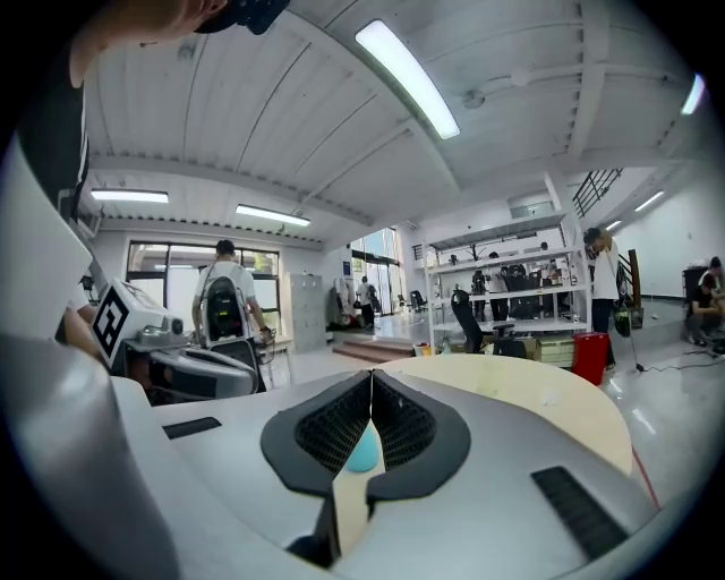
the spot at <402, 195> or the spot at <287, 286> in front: The spot at <402, 195>
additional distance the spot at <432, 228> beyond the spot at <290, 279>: 3.56 m
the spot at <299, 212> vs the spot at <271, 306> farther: The spot at <271, 306>
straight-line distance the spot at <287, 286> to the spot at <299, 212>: 1.68 m
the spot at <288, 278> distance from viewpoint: 3.69 m
